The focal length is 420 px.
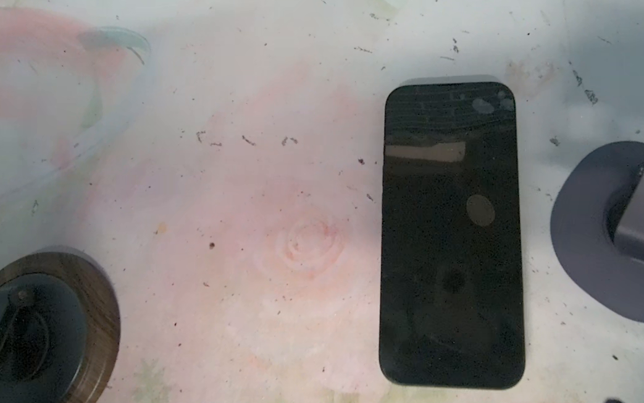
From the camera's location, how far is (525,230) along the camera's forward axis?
204mm

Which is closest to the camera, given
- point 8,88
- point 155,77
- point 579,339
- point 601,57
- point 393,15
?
point 579,339

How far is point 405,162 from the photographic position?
0.732 ft

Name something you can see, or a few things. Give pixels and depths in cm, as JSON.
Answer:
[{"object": "black phone", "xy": [452, 236], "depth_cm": 20.9}]

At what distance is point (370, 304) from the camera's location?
0.222 m

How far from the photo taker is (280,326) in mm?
234

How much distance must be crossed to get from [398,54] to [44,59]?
23.7 centimetres

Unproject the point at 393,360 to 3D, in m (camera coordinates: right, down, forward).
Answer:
(0.037, 0.074, 0.208)

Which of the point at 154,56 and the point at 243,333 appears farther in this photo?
the point at 154,56

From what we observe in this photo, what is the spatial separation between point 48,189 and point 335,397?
0.694 feet

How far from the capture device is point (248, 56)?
0.273 meters

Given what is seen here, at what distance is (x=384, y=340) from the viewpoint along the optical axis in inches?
8.31

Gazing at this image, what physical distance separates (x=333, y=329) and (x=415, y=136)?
0.106 metres

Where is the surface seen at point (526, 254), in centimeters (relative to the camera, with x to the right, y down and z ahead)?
(10.7, 2.6, 20.2)

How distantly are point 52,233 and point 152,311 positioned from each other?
0.081 m

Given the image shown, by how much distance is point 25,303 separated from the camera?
25.8 centimetres

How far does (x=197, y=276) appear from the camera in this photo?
0.829 feet

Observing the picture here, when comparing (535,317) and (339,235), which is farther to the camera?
(339,235)
